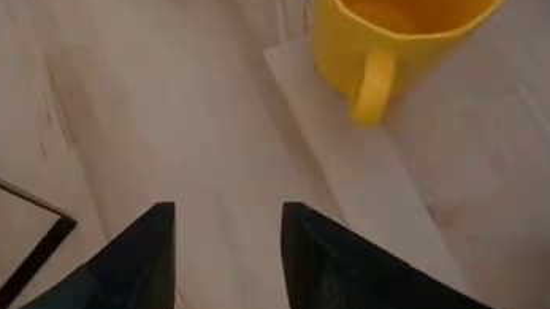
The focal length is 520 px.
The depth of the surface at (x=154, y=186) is 311 mm.
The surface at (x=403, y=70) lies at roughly 274 mm from the camera.
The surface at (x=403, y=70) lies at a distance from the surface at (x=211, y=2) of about 147 mm.
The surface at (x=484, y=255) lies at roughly 313 mm from the camera.
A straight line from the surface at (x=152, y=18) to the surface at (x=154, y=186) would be 120 mm long.
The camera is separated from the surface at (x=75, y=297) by 63 mm.
